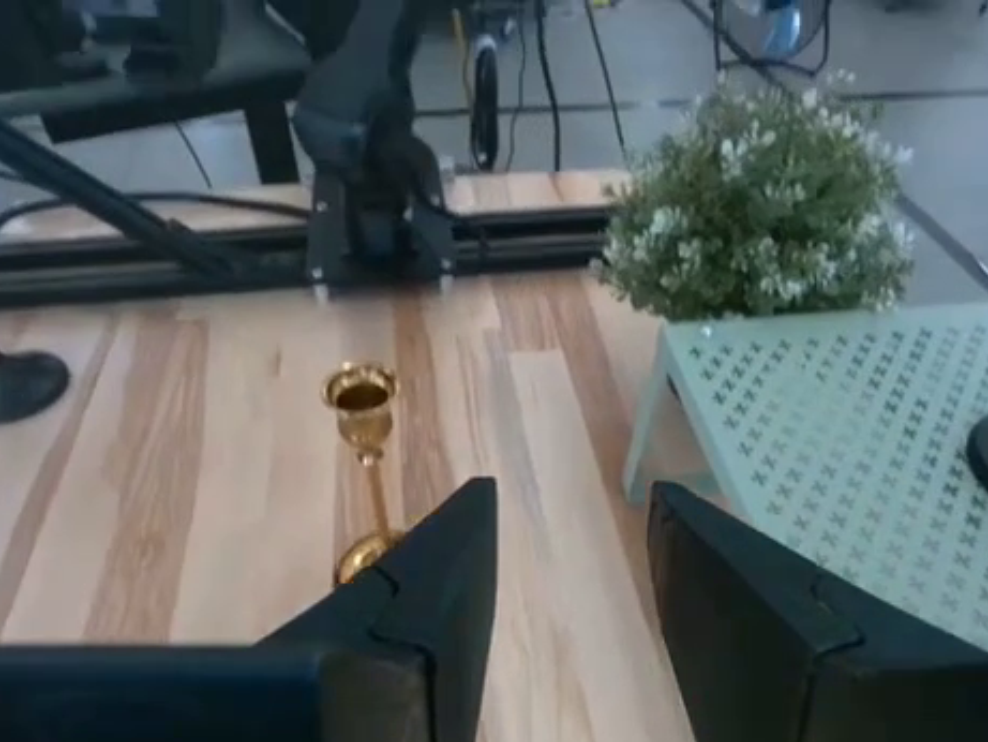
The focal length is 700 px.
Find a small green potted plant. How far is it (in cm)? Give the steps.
Position in the image: (757, 232)
Edge pixels: (616, 204), (890, 204)
Span in the image = 890 − 616 = 274 px
Actual span ≈ 15.1 cm
Distance = focal length × actual span ÷ span in the image = 700 × 15.1 ÷ 274 = 38.6 cm
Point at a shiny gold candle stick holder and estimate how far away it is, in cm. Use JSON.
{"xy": [363, 384], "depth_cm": 30.1}
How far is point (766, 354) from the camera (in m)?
0.349
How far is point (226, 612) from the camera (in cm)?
38.9
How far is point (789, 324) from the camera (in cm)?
36.7
